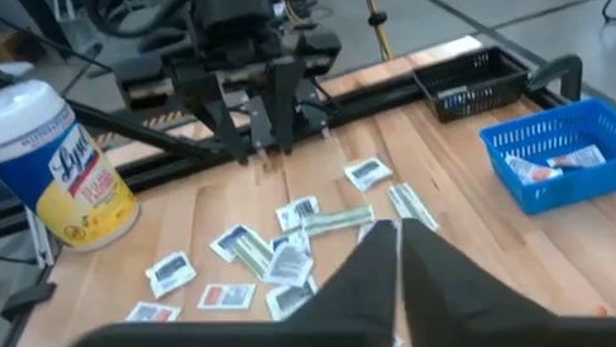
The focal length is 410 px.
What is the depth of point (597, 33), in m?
2.532
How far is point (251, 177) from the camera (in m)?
0.613
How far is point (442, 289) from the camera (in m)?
0.068
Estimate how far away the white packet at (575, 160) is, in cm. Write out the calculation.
Real size ≈ 5.5 cm
Opposite edges: (558, 167), (601, 152)
Size in pixels = √((601 - 558)² + (167 - 152)²) = 46 px
Depth = focal length · real size / size in pixels = 410 · 5.5 / 46 = 49.0 cm
